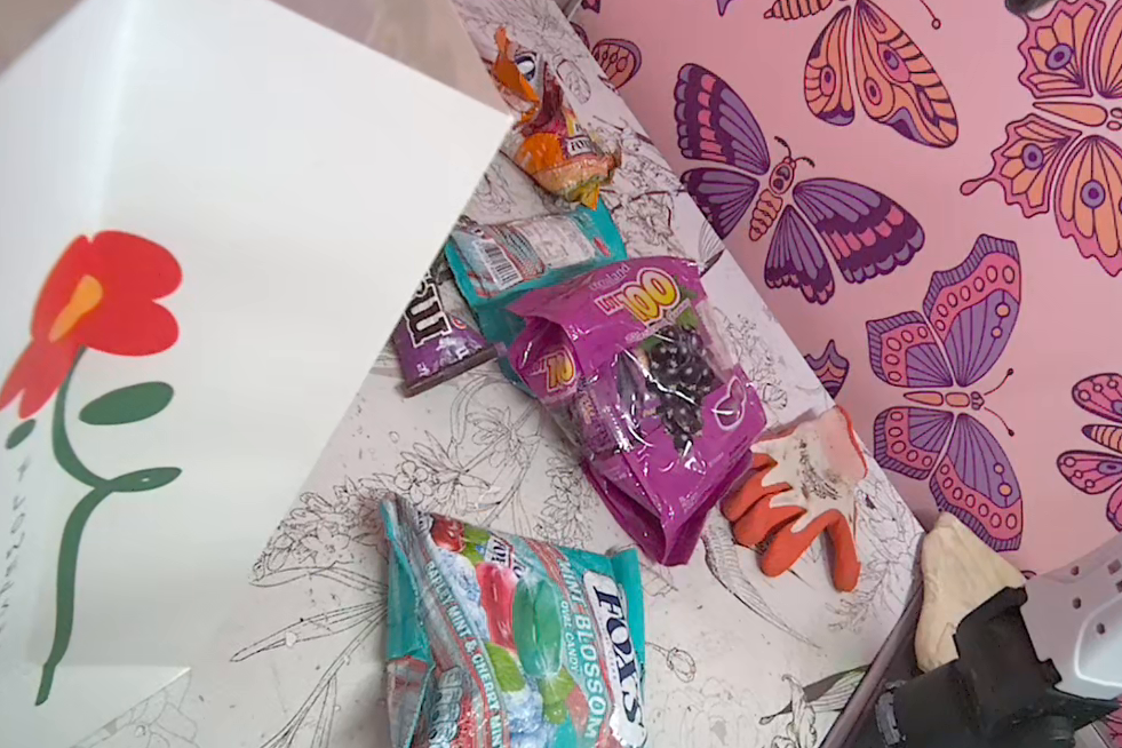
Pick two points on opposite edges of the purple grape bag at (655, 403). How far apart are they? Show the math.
Physical size: about 11.9 cm
Edges: (575, 443), (737, 363)
Size in pixels = sqrt((737 - 575)^2 + (443 - 363)^2) = 181 px
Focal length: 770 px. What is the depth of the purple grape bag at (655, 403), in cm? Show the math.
Distance = focal length * physical size / size in pixels = 770 * 11.9 / 181 = 50.6 cm
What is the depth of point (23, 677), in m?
0.226
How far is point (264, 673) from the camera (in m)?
0.317
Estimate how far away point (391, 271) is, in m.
0.163
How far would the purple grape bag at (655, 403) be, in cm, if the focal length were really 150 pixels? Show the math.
Distance = focal length * physical size / size in pixels = 150 * 11.9 / 181 = 9.9 cm
